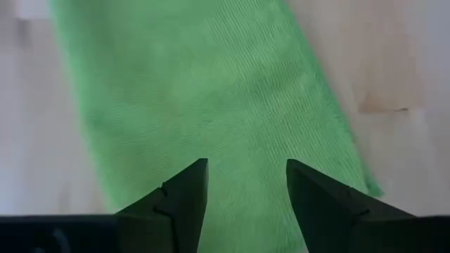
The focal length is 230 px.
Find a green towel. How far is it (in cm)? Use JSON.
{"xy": [197, 76], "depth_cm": 14.9}
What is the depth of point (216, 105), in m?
0.145
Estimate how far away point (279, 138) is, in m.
0.142
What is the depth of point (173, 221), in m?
0.059
